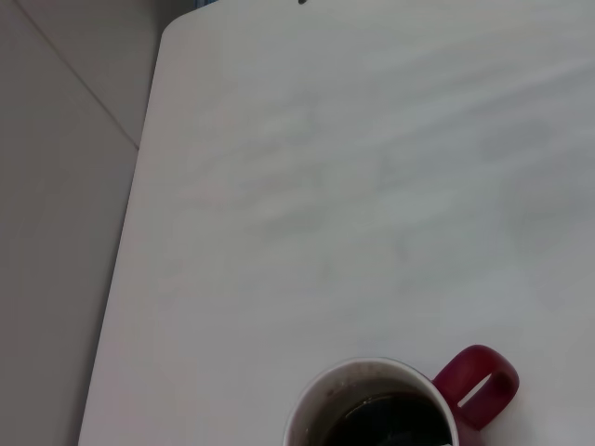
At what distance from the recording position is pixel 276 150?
493 mm

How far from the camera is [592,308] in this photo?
0.320 metres

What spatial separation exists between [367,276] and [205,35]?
15.43 inches

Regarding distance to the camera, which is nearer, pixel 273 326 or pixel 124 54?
pixel 273 326

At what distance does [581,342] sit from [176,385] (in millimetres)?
256

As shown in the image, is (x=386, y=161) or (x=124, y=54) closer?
(x=386, y=161)

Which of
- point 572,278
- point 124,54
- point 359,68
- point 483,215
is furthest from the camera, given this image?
point 124,54

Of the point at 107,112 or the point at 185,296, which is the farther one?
the point at 107,112

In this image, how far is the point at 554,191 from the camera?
1.215 ft

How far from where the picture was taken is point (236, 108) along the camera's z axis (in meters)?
0.549

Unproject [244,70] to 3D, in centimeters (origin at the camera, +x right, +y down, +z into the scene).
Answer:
(-4.8, -15.9, 58.1)

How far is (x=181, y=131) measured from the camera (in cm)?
56.1

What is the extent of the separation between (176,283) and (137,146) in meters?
0.185

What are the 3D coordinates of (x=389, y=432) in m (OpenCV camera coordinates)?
(0.051, 0.108, 0.297)

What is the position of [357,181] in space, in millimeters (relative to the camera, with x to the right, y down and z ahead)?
(51, -34, 438)

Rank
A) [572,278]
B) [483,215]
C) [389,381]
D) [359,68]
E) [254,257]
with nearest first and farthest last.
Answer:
[389,381] < [572,278] < [483,215] < [254,257] < [359,68]

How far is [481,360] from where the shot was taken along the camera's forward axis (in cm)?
26.0

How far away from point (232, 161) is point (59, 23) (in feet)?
0.626

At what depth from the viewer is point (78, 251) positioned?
1.481 ft

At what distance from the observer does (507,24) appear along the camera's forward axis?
476 millimetres

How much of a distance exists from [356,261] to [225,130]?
0.692 ft

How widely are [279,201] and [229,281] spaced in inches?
3.07

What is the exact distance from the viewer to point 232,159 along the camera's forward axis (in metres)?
0.508
